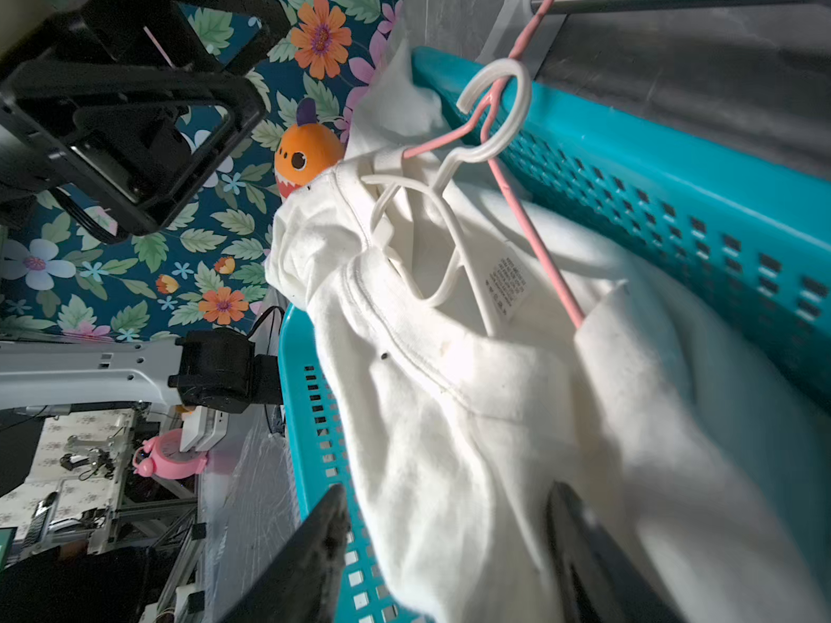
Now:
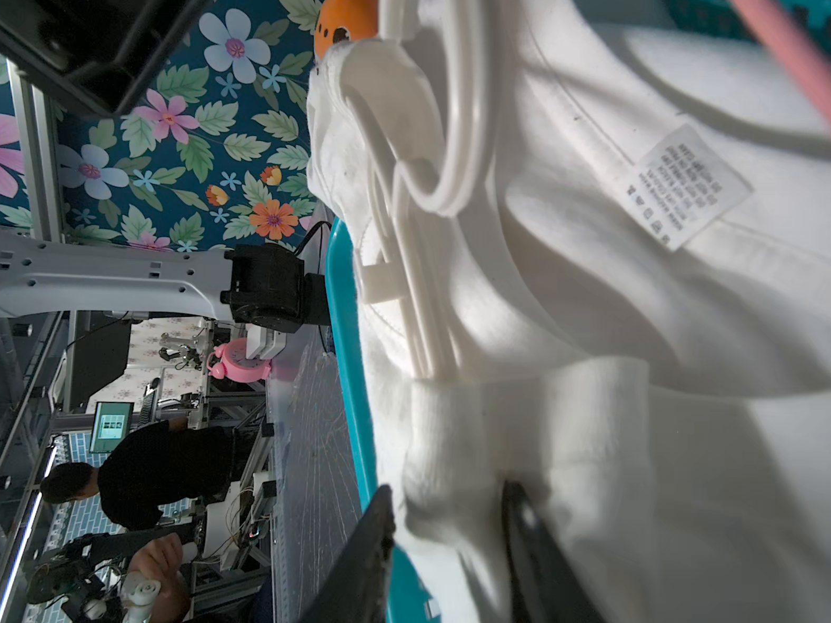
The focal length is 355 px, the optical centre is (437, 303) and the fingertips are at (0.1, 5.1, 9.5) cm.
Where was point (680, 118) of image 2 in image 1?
[507, 243]
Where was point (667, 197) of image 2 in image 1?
[503, 287]
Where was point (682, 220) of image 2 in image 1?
[511, 300]
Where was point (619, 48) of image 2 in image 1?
[476, 201]
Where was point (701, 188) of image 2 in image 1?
[517, 282]
